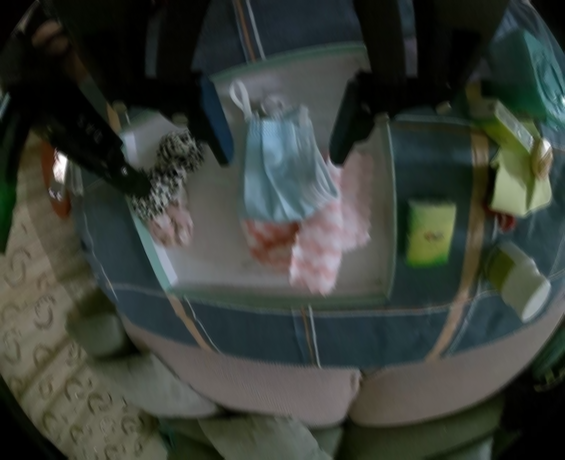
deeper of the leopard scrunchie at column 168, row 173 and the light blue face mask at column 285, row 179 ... leopard scrunchie
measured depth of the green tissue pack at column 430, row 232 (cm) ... 15.9
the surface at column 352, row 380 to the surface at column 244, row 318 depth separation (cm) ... 5.9
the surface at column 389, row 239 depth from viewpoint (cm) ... 17.6
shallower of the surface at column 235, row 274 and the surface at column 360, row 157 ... surface at column 360, row 157
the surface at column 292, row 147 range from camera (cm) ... 14.9
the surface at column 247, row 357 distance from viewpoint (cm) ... 33.6
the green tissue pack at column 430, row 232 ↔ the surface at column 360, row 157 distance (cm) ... 9.1
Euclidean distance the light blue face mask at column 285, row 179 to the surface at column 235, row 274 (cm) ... 15.1
